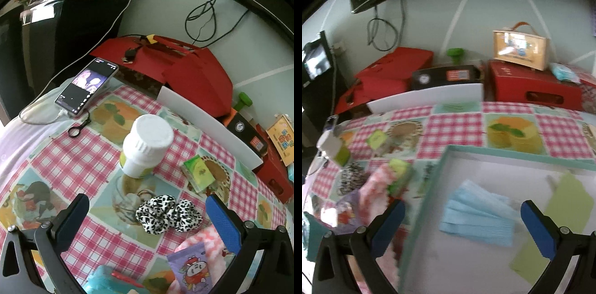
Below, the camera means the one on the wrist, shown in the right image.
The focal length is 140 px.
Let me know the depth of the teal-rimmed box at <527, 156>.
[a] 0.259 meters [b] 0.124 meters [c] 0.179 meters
c
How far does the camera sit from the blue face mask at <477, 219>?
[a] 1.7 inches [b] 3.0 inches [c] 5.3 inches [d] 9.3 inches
c
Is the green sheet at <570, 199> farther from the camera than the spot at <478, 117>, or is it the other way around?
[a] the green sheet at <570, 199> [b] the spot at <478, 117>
b
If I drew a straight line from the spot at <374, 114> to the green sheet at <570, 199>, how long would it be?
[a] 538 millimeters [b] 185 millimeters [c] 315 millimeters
a
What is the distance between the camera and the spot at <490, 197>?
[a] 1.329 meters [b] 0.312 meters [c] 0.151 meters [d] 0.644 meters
c
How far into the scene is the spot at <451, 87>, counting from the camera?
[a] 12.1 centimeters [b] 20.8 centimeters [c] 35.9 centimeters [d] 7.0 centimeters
c
